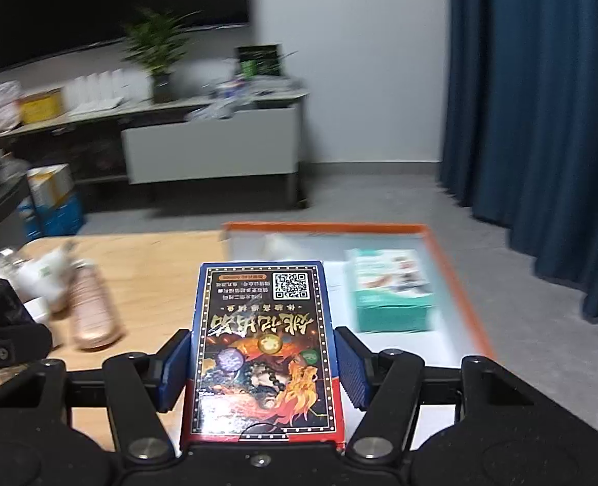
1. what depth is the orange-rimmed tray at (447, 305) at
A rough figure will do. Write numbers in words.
thirty-three centimetres
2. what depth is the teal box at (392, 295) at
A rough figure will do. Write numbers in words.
thirty-four centimetres
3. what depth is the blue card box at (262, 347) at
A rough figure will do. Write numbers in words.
thirteen centimetres
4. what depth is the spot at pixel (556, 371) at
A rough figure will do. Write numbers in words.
seventy-five centimetres
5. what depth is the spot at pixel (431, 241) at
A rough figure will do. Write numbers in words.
forty-one centimetres
